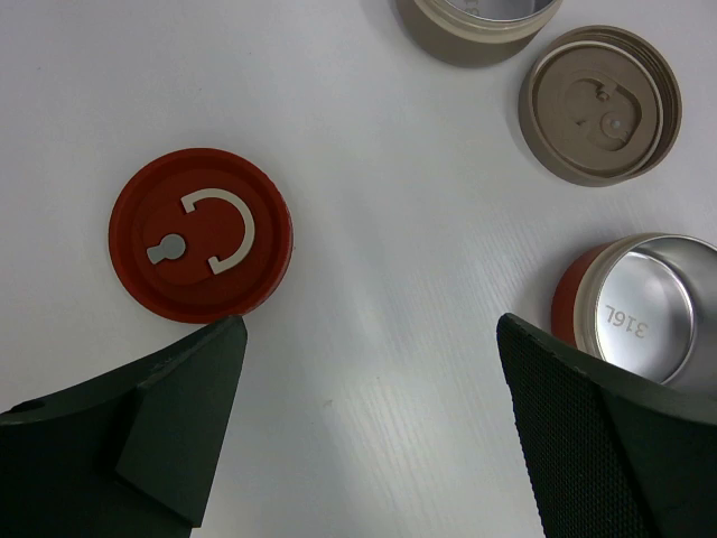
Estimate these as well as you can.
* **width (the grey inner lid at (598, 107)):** 4 inches.
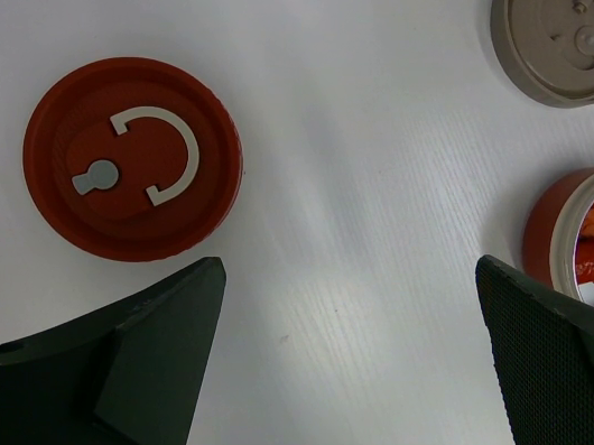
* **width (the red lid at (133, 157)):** 4 inches.
